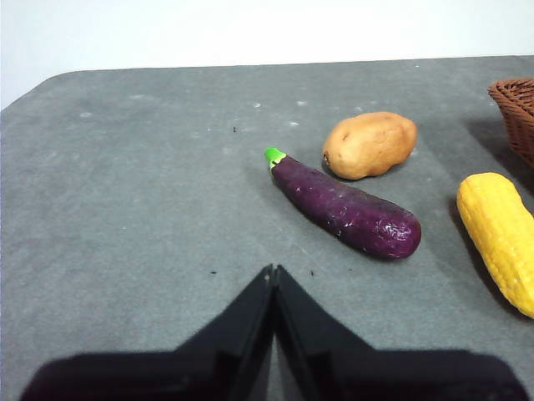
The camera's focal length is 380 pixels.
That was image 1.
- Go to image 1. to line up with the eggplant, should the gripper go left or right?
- Right.
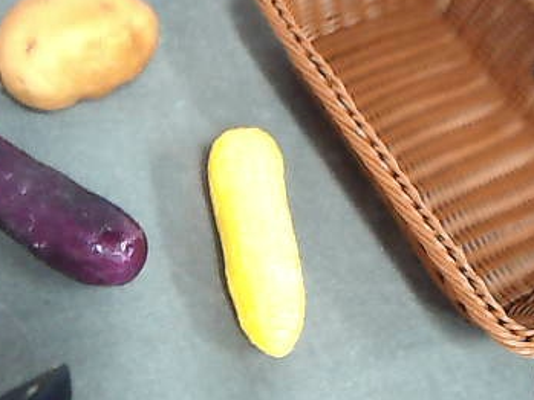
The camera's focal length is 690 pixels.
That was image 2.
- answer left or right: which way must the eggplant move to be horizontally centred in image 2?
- Right.
